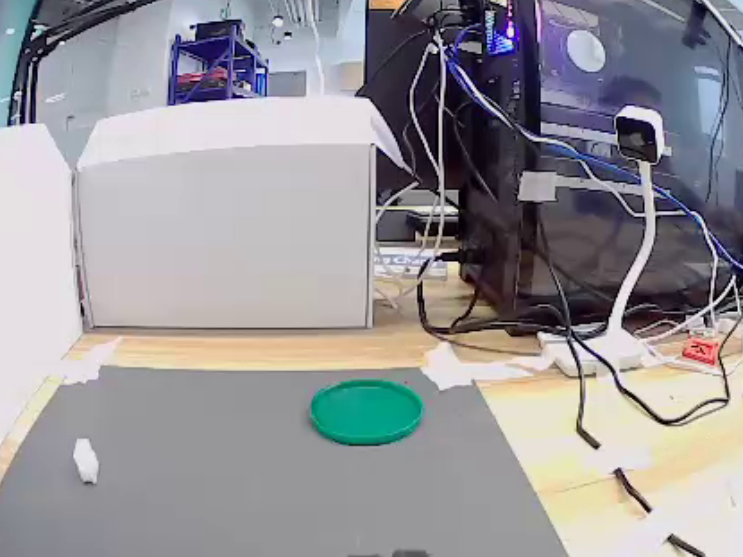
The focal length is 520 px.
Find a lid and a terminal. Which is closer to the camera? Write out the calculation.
Lid: at (367, 411), depth ≈ 38.3 cm
Terminal: at (86, 462), depth ≈ 26.1 cm
Comparison: 26.1 < 38.3
Closer: terminal
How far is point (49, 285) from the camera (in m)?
0.408
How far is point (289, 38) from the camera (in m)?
4.856
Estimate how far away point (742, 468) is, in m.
0.250
